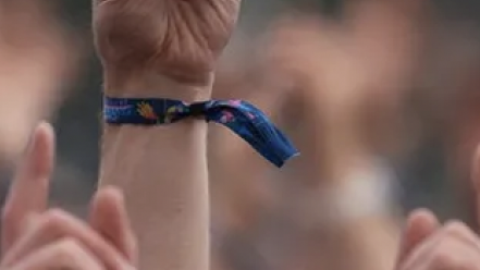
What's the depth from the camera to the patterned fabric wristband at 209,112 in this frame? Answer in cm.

103.1

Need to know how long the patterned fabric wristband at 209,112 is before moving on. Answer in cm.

11.0

